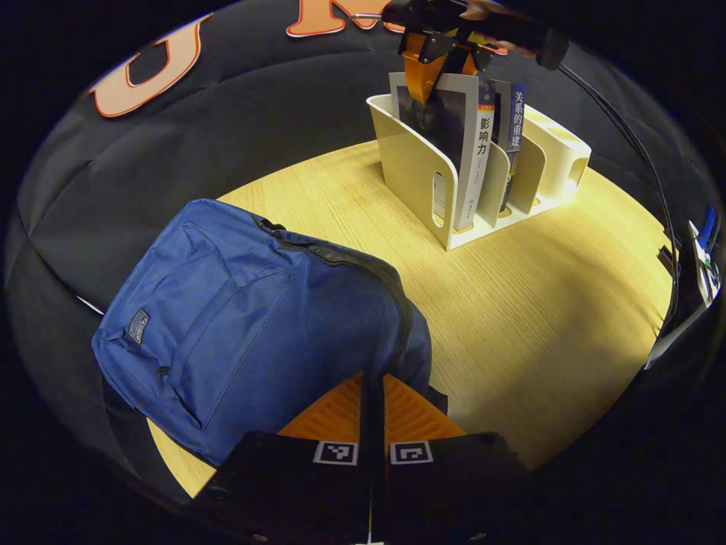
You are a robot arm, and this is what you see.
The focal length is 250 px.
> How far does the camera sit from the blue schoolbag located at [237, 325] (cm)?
21.7 cm
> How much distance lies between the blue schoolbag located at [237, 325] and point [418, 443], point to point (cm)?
21.4 cm
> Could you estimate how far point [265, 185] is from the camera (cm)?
53.5 cm
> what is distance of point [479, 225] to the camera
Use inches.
12.5 in
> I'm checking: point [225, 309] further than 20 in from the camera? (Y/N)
N
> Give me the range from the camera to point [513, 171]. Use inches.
10.8 in
